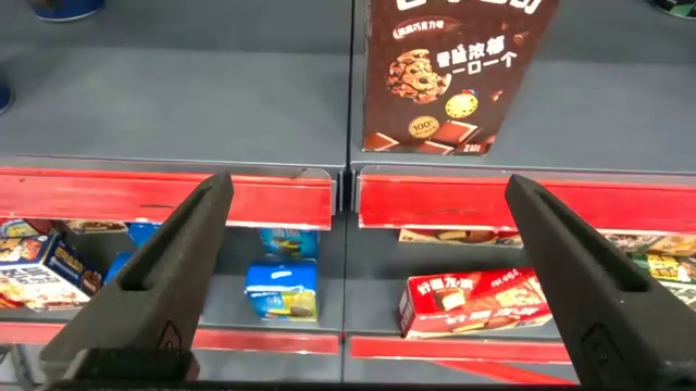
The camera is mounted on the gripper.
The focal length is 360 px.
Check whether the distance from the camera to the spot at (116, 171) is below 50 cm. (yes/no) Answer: yes
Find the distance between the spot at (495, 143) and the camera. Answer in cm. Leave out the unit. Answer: 27.0
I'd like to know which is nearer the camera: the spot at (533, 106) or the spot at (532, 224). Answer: spot at (532, 224)
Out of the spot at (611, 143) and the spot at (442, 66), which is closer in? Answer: spot at (442, 66)
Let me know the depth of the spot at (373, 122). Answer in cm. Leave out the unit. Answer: 24.1
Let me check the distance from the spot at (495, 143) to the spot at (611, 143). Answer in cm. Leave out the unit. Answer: 9.1
